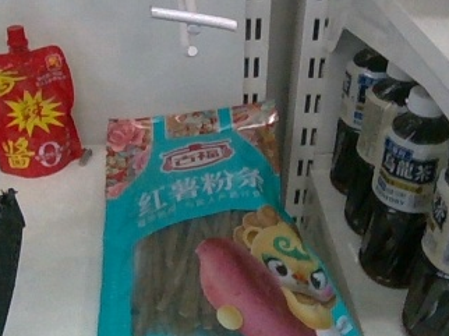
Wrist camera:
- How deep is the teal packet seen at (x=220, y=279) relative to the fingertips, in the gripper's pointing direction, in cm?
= 22.7
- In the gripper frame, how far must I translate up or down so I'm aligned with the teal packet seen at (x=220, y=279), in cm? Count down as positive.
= 28.0
